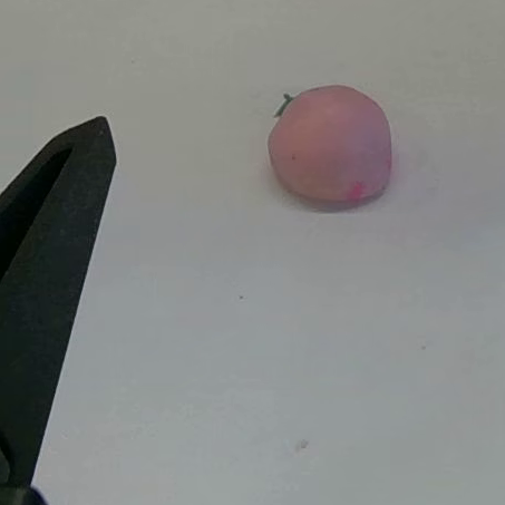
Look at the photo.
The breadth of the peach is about 5.8 centimetres.
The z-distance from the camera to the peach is 32.7 centimetres.
